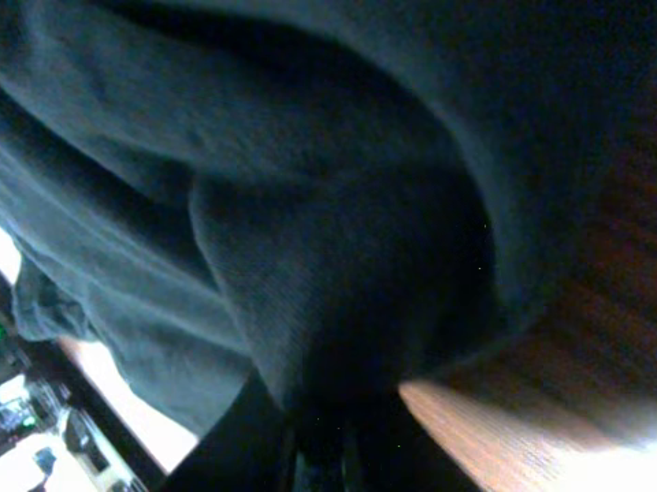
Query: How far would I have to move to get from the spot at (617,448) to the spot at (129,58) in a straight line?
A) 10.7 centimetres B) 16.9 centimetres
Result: A
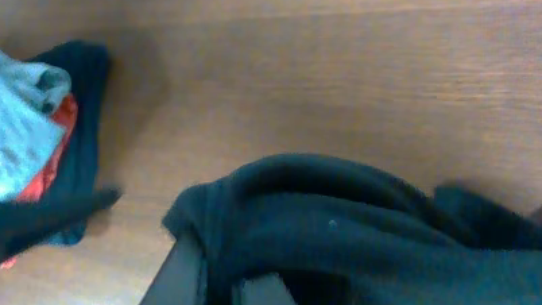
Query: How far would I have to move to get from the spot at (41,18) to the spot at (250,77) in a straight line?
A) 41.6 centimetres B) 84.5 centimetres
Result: A
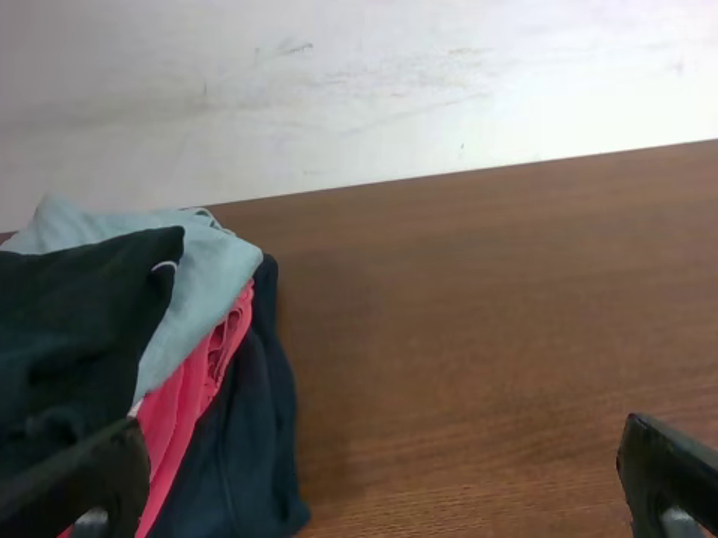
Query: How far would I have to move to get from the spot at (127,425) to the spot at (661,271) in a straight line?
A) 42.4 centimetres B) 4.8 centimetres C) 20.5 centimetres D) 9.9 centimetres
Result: A
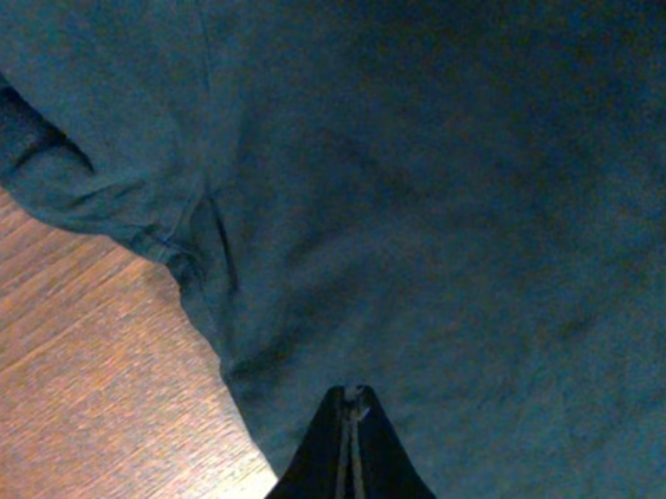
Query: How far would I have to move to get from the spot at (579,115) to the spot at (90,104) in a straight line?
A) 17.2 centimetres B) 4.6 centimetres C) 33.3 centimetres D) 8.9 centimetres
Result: A
